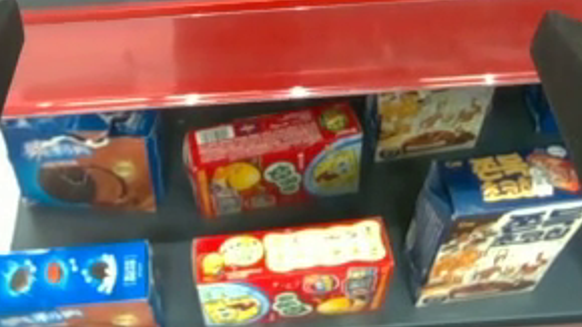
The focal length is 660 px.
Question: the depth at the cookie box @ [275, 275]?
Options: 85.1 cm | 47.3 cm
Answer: 47.3 cm

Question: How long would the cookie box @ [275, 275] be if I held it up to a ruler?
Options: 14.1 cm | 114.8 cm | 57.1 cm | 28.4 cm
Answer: 14.1 cm

